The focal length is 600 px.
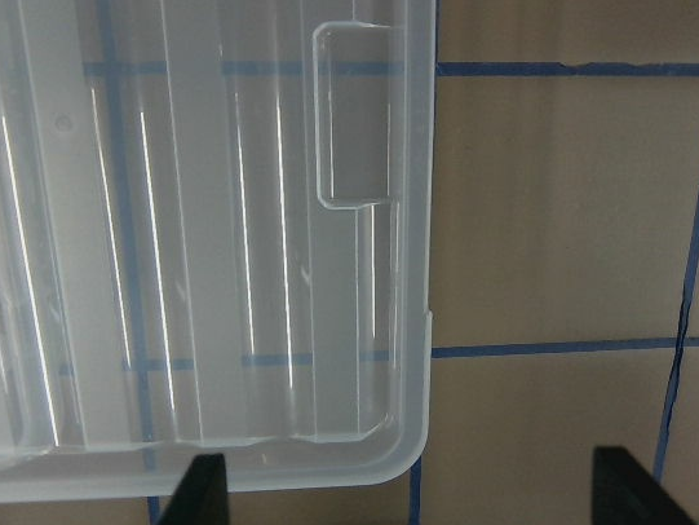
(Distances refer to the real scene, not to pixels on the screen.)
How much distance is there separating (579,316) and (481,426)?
136mm

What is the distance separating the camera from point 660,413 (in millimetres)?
566

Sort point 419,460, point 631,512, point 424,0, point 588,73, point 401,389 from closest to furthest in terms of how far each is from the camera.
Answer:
point 631,512
point 424,0
point 401,389
point 588,73
point 419,460

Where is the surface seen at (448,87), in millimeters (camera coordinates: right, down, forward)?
(77, -136, 459)

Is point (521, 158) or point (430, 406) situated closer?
point (521, 158)

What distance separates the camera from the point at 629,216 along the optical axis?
0.50 m

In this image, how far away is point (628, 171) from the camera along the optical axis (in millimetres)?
489

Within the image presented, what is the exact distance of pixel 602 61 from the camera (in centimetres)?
46.0

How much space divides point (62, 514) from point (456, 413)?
36.9cm

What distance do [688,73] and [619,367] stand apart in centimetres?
26.3

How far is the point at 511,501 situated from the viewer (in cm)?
58.4

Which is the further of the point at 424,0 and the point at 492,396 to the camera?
the point at 492,396

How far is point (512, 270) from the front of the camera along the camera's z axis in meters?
0.51

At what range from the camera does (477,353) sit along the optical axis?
0.53 m

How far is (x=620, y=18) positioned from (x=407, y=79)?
10.91 inches

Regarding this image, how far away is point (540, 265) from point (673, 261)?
4.78 inches

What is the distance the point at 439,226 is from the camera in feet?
1.62

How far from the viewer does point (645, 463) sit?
58.3cm

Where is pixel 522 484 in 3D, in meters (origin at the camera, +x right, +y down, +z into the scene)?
(0.167, 0.214, 0.579)

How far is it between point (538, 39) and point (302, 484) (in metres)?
0.36

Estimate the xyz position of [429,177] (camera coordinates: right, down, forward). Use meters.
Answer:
(0.039, -0.041, 0.286)

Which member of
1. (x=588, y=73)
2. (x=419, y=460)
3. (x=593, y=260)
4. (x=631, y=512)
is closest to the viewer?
(x=631, y=512)
